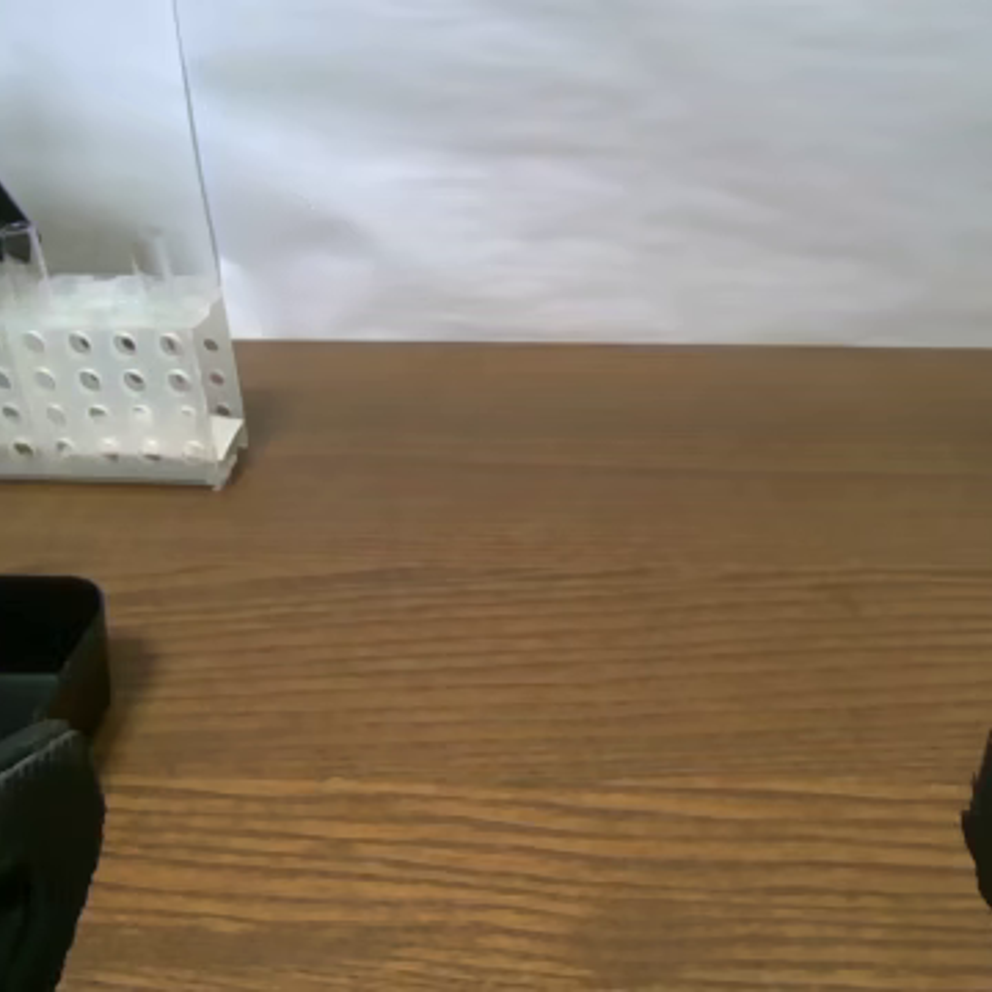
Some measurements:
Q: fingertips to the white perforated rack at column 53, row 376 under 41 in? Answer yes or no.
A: Yes.
